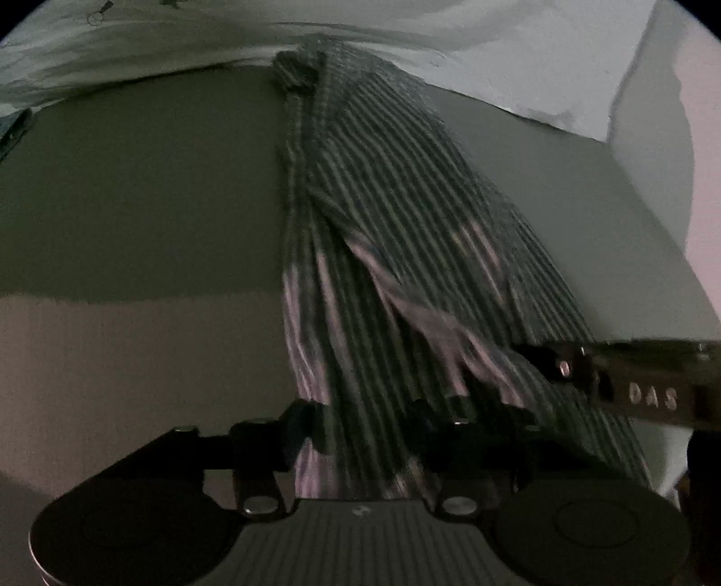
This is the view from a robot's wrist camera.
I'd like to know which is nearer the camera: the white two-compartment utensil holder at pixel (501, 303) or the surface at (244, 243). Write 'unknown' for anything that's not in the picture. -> unknown
Using depth, how far is the pale crumpled sheet at pixel (496, 54) from the surface at (171, 235)? Write 'unknown' for anything that's not in the picture. -> About 65.4 centimetres.
distance the surface at (125, 511) and the surface at (435, 63) -> About 71.5 centimetres.
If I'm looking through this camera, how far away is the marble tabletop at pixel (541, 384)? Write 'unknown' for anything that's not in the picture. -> unknown
